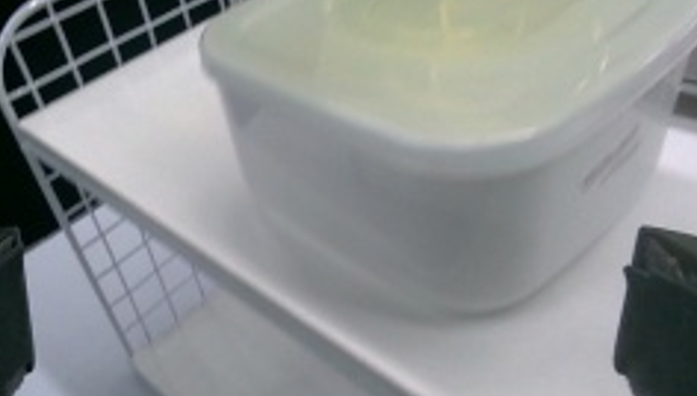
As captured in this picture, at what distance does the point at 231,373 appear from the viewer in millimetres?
401

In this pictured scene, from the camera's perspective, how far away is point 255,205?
9.21 inches

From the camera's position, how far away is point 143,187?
0.824 ft

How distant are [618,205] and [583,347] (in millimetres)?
49

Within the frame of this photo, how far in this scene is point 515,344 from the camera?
0.581ft

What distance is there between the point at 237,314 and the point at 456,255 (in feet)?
0.977

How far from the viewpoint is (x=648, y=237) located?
3.65 inches

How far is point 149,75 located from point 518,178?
0.785 feet

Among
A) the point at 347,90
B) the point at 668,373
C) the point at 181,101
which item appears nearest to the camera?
the point at 668,373

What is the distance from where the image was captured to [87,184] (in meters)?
0.273

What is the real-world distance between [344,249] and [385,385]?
4.5 cm

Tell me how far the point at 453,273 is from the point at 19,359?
11.4 centimetres

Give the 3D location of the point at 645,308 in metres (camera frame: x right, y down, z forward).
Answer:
(0.039, 0.015, 0.091)

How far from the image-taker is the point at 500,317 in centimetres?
18.4

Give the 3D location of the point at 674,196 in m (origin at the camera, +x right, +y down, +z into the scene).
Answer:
(0.103, 0.000, 0.219)

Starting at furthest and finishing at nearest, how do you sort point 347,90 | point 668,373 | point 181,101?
point 181,101
point 347,90
point 668,373

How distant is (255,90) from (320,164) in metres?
0.027

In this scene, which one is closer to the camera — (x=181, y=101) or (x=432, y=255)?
(x=432, y=255)

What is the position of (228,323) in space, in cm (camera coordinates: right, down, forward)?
(-8.3, 8.6, 43.3)

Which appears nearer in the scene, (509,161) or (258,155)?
(509,161)

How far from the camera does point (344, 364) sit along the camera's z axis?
0.606 feet

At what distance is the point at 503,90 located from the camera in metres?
0.160
